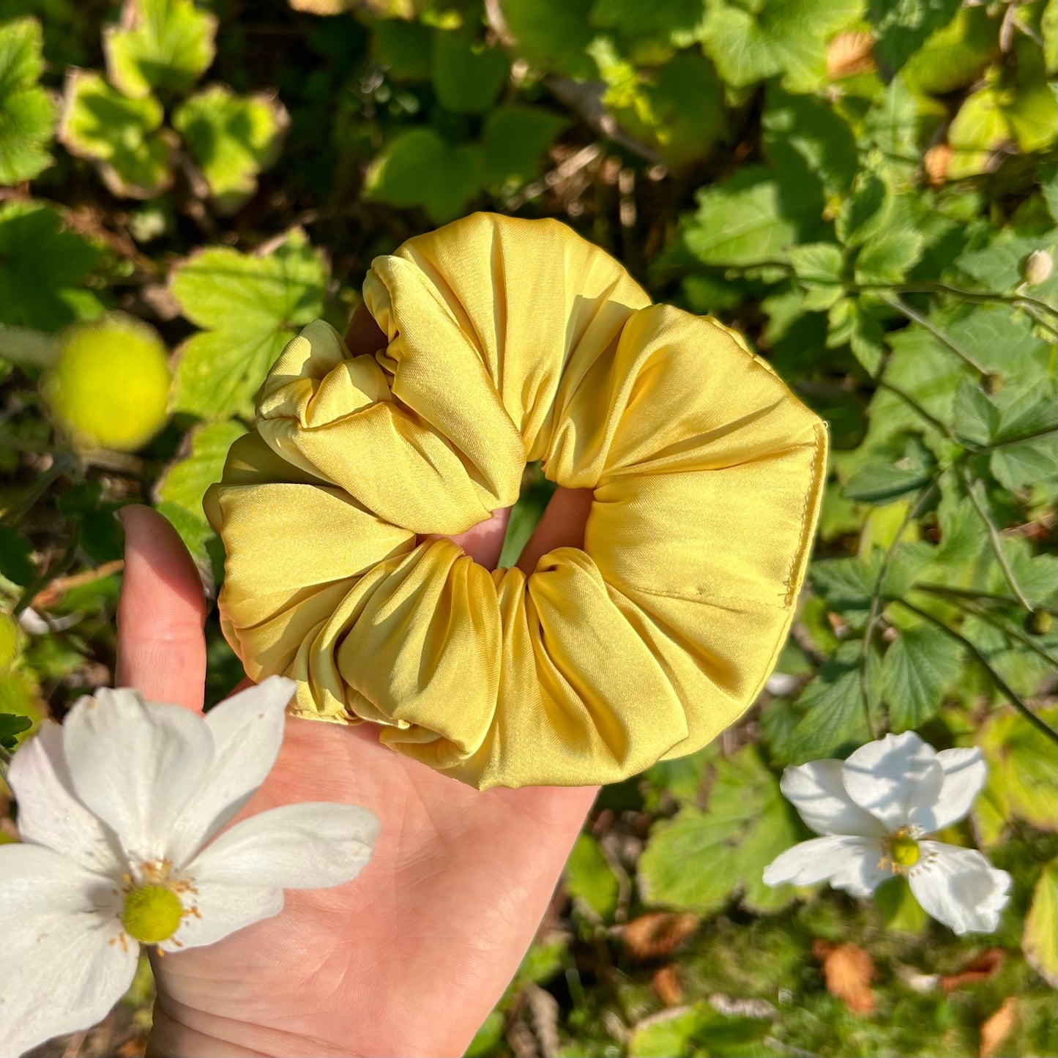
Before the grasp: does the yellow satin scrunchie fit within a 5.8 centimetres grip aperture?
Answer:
nope
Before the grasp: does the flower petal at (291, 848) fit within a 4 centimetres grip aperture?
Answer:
yep
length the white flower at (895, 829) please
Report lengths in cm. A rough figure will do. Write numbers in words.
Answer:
six centimetres
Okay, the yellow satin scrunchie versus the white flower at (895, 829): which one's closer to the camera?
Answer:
the yellow satin scrunchie
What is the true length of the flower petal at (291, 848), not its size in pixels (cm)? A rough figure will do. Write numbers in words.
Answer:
four centimetres
